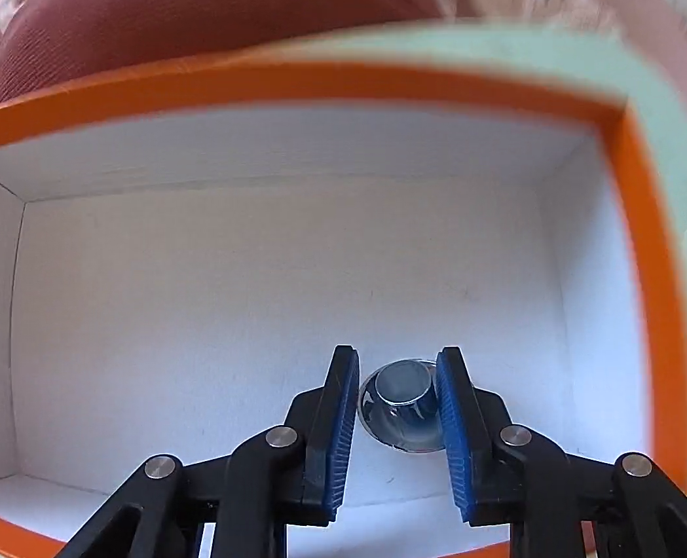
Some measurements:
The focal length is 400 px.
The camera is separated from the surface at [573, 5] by 0.274 m.
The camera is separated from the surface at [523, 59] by 0.171 m.
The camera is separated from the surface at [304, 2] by 0.158 m.
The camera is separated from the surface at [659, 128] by 0.169 m.
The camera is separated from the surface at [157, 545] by 0.056 m.
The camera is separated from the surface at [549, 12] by 0.275 m.
